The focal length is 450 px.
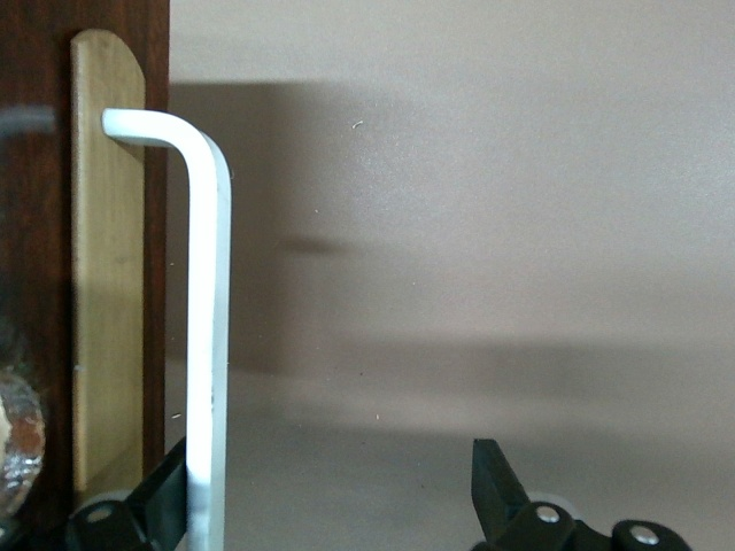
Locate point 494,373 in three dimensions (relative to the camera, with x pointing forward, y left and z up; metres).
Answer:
(0.261, -0.072, -0.055)

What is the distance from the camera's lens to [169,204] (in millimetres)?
273

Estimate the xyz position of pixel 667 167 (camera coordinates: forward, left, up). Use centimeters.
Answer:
(24.1, -16.2, 6.2)

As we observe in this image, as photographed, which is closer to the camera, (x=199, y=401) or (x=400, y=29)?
(x=199, y=401)

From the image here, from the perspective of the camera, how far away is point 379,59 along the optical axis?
0.830ft

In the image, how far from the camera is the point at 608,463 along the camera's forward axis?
10.18 inches

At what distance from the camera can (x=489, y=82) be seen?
0.248m

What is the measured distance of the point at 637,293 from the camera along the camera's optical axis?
248 mm

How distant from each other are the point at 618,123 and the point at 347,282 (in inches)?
6.89

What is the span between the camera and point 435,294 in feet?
0.857

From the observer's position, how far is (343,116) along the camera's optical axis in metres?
0.258

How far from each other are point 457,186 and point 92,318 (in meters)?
0.193

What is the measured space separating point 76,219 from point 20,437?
0.193ft

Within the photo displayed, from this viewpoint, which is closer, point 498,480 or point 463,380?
point 498,480

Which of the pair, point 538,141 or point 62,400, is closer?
point 62,400

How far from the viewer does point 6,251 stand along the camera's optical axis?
10.9 cm

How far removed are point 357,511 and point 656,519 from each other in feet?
0.579
